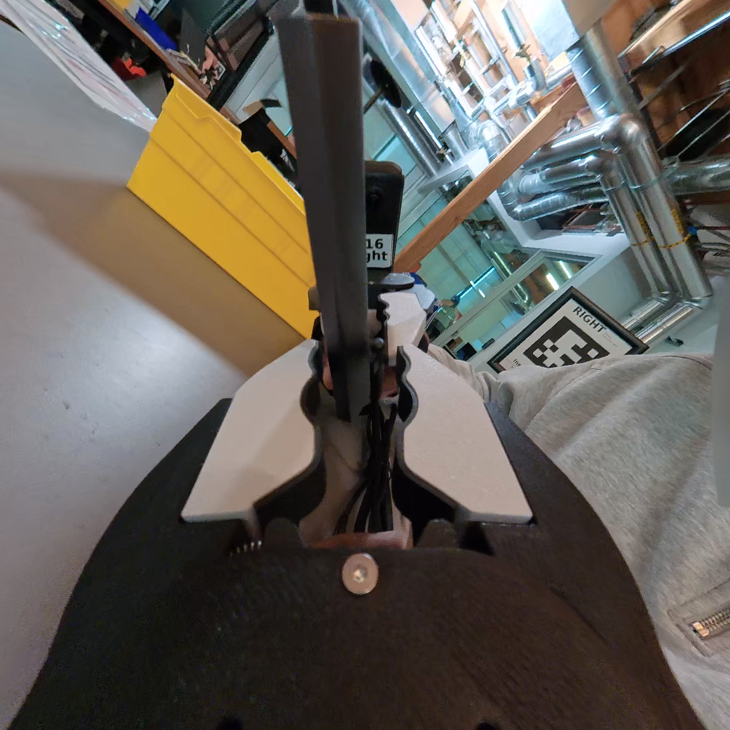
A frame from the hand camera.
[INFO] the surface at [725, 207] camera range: 7.5 ft
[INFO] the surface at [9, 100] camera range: 0.8 ft
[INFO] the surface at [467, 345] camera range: 14.8 ft
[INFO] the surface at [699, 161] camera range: 6.5 ft
